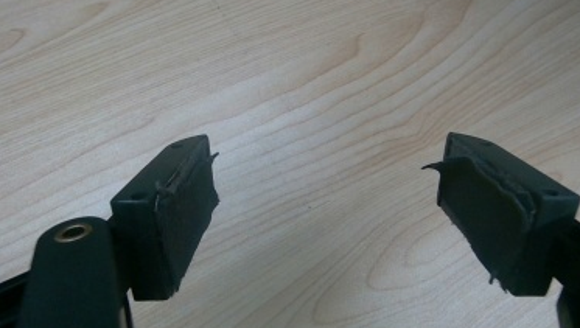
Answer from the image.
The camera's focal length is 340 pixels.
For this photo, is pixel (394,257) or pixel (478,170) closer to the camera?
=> pixel (478,170)
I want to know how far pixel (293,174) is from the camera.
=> 179mm
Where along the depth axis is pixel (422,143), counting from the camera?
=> 187mm
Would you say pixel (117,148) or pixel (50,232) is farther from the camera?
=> pixel (117,148)
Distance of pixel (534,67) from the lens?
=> 208mm
